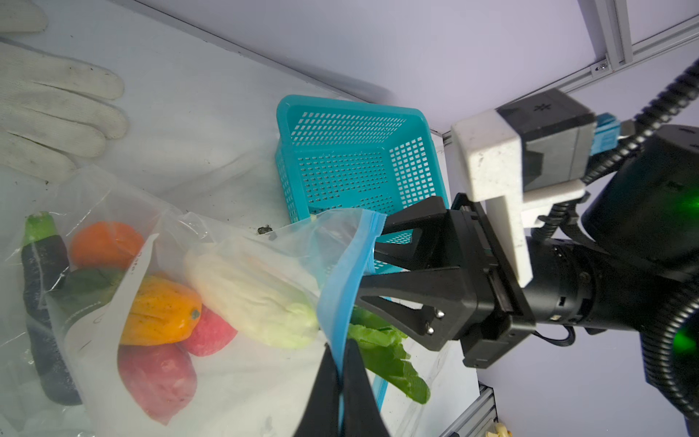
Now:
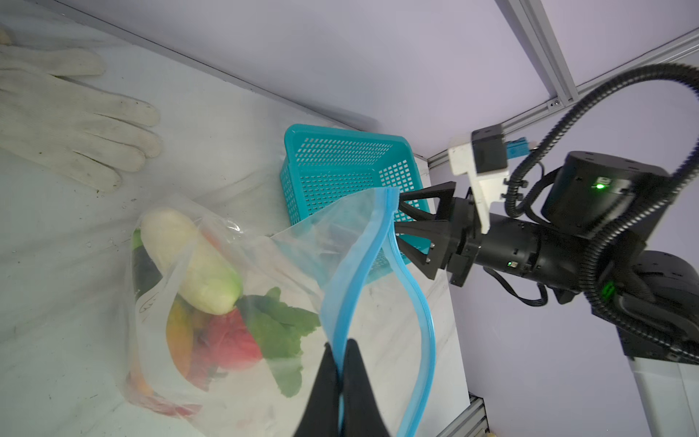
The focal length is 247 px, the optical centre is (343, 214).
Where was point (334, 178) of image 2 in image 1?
[338, 159]
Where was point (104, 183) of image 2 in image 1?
[54, 172]
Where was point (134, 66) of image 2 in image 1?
[86, 21]
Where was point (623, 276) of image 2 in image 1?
moved
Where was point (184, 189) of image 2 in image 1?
[158, 176]
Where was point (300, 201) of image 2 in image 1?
[297, 190]
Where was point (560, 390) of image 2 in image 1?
[578, 387]
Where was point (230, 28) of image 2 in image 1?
out of view
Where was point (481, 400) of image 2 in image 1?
[490, 390]
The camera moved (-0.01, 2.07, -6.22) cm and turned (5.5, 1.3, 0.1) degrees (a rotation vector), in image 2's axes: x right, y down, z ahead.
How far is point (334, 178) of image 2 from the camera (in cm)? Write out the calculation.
Same point in image 1: (338, 159)
Lens distortion: small
Corrected for the turn = (338, 159) rotated by (-5.5, -1.3, -0.1) degrees = (332, 183)
Disparity in y = 183 - 178 = 5 px, too small to triangulate
Depth by eye ≈ 55.8 cm
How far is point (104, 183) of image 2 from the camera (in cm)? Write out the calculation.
Same point in image 1: (54, 172)
Lens distortion: small
Corrected for the turn = (54, 172) rotated by (-5.5, -1.3, -0.1) degrees = (44, 196)
Disparity in x = 44 - 104 = -60 px
Pixels from centre = 44 - 343 = -299 px
Depth = (focal length × move right - pixels from centre × move ahead) / disparity = (247 × (-0.01) - (-299) × (-6.22)) / (-60) = (-2.47 - 1859.78) / (-60) = -1862.25 / (-60) = 31.0 cm
